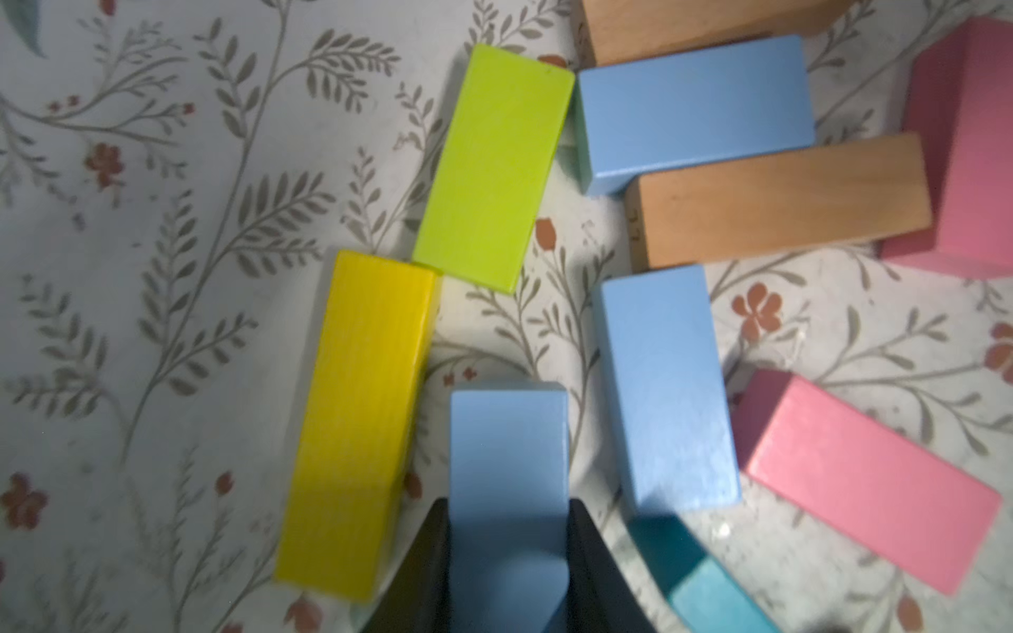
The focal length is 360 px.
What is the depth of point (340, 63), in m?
0.116
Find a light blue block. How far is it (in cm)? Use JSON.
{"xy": [508, 438], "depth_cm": 7.7}
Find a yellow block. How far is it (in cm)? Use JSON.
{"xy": [362, 416], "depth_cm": 9.9}
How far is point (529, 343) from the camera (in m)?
0.111
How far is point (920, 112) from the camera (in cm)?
10.3
